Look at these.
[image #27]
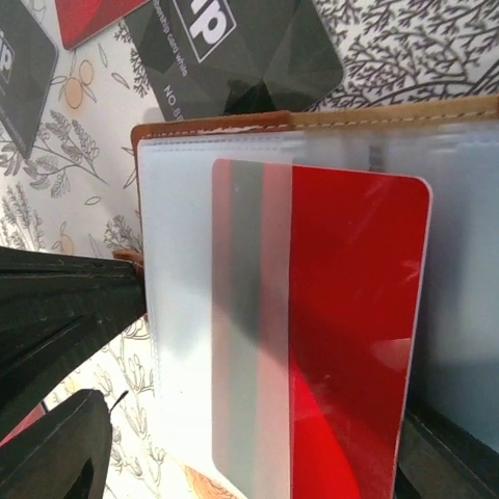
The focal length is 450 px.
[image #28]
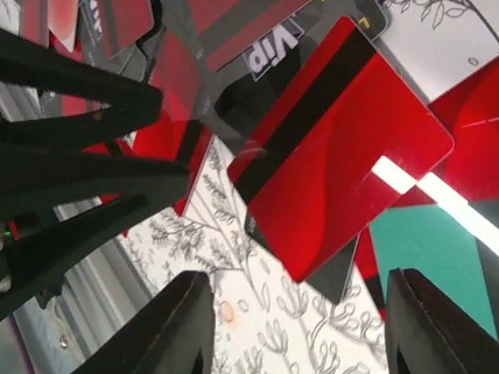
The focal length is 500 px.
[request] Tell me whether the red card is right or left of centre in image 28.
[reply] Right
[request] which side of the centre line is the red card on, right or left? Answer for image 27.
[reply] Right
